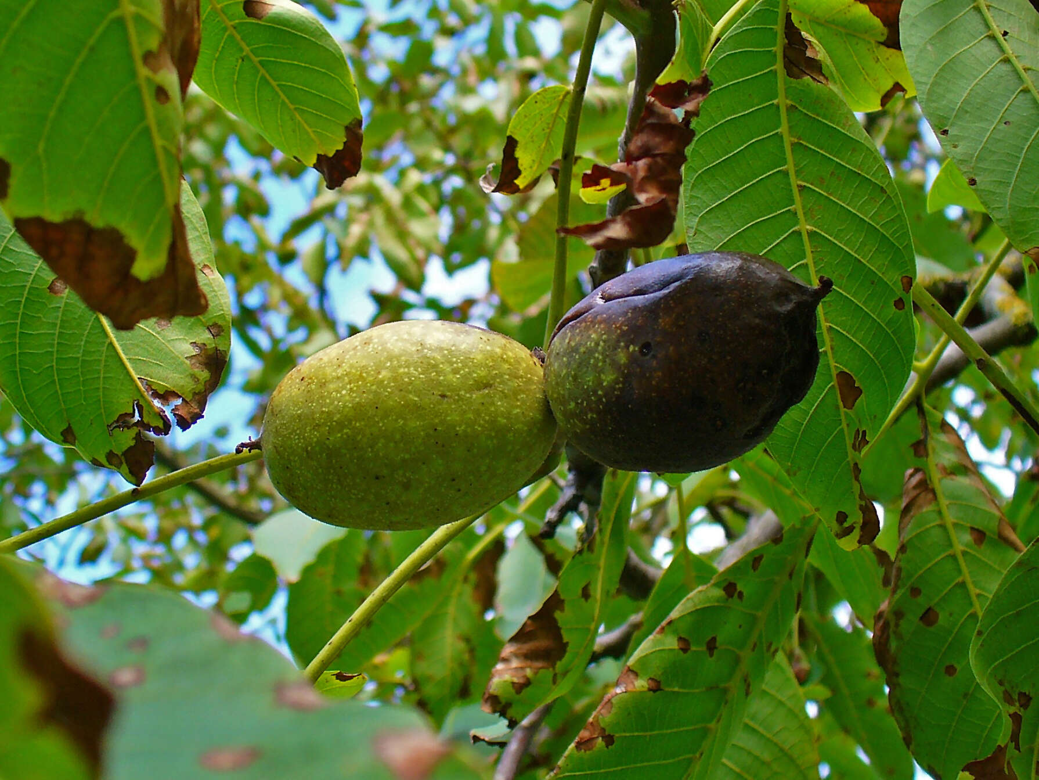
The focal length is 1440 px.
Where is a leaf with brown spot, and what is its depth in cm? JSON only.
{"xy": [566, 615], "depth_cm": 31.4}
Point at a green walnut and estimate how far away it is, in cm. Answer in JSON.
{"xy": [407, 427], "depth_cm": 25.9}
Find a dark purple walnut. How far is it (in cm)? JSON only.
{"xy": [684, 360], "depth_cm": 24.0}
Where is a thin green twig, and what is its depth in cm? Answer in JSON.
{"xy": [399, 581], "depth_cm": 27.9}
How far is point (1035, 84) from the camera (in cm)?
25.4
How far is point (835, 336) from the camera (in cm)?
26.7
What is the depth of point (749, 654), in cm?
30.5
